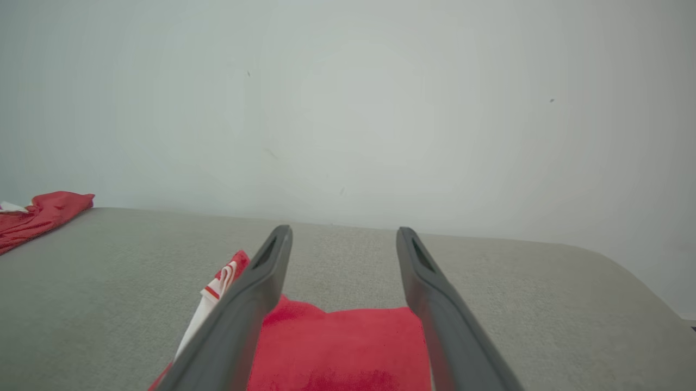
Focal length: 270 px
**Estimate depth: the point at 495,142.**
0.497 m.

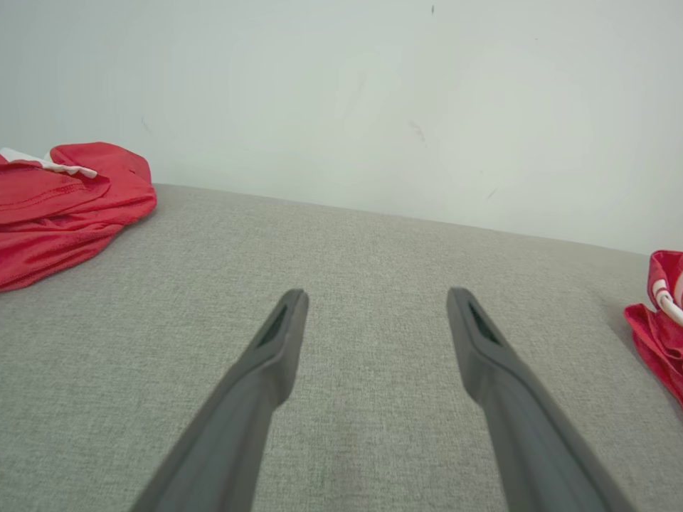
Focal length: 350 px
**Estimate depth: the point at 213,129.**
0.573 m.

